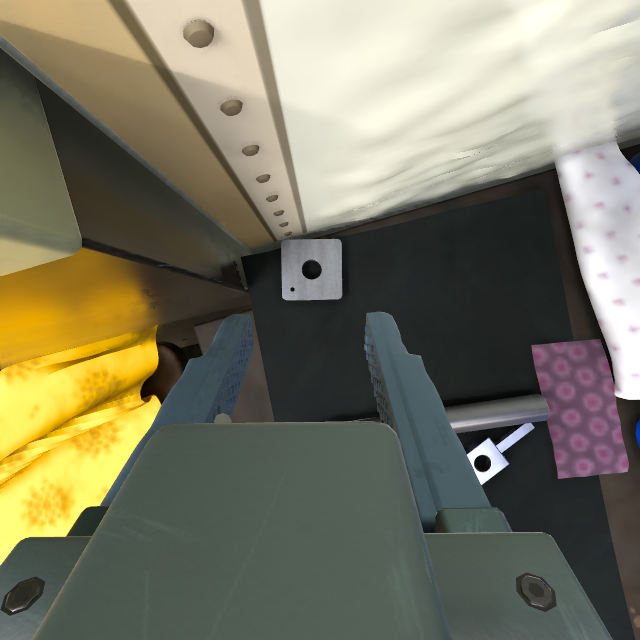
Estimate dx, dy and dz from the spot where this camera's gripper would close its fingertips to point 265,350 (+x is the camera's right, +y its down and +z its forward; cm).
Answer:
(-3.0, 1.5, 8.0)

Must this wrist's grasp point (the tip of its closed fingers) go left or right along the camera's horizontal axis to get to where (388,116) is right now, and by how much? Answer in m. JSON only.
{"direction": "right", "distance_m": 0.025}

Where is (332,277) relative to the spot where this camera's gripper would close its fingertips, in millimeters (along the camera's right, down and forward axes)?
(12, -31, 72)

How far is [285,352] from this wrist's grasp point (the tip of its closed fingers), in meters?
0.083

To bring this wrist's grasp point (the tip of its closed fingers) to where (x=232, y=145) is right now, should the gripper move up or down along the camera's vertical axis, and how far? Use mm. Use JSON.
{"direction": "up", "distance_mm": 53}

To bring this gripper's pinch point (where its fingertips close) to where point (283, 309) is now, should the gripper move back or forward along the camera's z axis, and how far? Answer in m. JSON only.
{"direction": "forward", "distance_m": 0.079}

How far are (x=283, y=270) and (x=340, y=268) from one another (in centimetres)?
3.5

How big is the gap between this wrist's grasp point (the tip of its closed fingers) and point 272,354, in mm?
85

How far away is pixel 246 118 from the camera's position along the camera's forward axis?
97 mm

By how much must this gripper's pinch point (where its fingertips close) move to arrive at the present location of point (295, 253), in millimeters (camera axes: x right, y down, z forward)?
(-10, -45, 72)

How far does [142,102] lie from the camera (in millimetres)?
80

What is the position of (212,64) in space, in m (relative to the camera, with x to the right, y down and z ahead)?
(-0.020, -0.049, 0.075)

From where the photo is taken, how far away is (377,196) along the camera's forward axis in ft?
0.654

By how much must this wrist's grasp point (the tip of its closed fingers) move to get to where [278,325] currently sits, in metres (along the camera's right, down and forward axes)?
(-0.021, -0.001, 0.079)

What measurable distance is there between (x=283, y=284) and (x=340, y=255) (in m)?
0.039

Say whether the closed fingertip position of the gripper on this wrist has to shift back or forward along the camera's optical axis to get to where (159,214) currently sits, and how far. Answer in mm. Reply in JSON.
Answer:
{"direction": "back", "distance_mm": 40}

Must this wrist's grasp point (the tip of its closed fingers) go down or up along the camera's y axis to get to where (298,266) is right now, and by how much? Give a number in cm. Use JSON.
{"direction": "up", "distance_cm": 3.7}

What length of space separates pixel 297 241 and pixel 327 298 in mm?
39

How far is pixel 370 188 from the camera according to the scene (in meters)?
0.184

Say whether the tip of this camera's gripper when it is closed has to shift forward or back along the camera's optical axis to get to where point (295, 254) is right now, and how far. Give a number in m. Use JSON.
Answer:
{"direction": "forward", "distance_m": 0.072}
